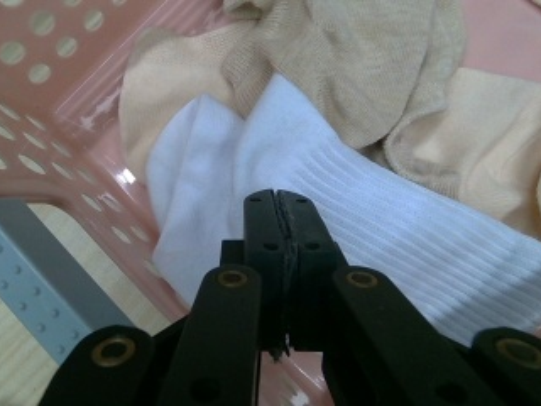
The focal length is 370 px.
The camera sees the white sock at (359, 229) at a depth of 11.2 centimeters.
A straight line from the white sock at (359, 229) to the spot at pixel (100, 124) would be 11.9 centimeters long.
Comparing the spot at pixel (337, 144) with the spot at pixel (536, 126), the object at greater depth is the spot at pixel (536, 126).
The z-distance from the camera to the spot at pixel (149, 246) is 13.5 centimeters.
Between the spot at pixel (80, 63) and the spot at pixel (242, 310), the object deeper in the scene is the spot at pixel (80, 63).
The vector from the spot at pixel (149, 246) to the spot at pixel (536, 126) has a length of 15.8 centimeters.
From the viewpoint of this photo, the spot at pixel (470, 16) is 16.4 centimeters away.
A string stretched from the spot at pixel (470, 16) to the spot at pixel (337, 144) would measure 9.8 centimeters.
